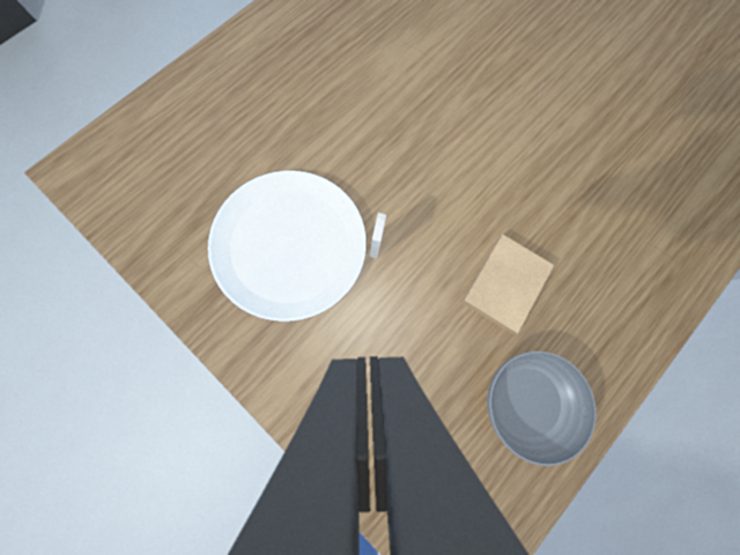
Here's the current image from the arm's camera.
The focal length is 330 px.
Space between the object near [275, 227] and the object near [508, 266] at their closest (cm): 9.2
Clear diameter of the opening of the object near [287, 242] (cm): 13.2
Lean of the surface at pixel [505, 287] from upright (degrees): 90
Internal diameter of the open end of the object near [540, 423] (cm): 8.1
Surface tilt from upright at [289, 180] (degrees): 60
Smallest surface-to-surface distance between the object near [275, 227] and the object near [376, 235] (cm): 0.5
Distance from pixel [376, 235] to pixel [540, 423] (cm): 20.5
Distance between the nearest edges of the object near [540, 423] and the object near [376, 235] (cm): 13.5
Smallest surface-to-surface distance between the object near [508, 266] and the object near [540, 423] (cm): 1.7
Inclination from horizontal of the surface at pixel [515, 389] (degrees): 0
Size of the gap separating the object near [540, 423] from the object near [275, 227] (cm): 13.5
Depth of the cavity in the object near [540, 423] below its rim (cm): 2.1
